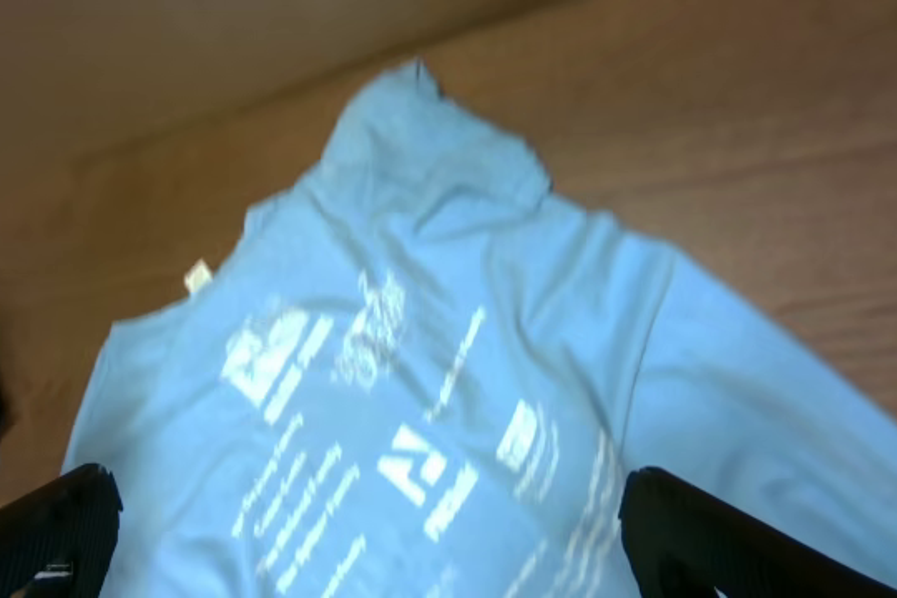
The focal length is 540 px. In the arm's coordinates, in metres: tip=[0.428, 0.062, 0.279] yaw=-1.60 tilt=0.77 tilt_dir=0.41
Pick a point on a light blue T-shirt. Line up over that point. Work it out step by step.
Light blue T-shirt: pixel (371, 422)
Spot straight below the gripper: (539, 453)
Offset right in the image ≈ -0.120 m
Offset up in the image ≈ 0.021 m
Image right, in the arm's axes = (cos(yaw), sin(yaw)) = (cos(-1.60), sin(-1.60)) = (-0.029, -1.000)
Image up, in the arm's axes = (-sin(yaw), cos(yaw)) = (1.000, -0.029)
Move = offset right * image right + offset up * image up = -0.120 * (-0.029, -1.000) + 0.021 * (1.000, -0.029) = (0.024, 0.119) m
Goal = tip + move = (0.428, 0.062) + (0.024, 0.119) = (0.452, 0.181) m
Distance to move = sqrt(0.024^2 + 0.119^2) = 0.121 m
Lined up to begin with (within 0.02 m)? 0.121 >= 0.02, so no
